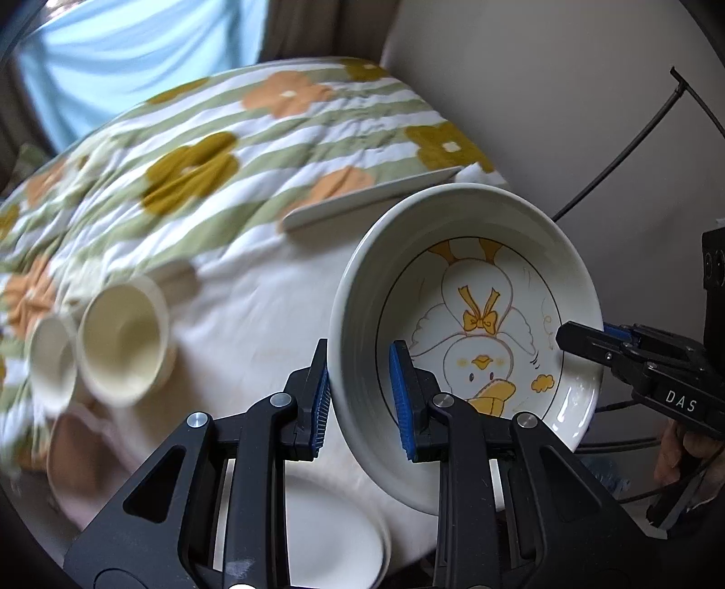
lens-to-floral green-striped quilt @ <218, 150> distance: 57.0 cm
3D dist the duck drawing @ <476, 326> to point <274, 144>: 64.3 cm
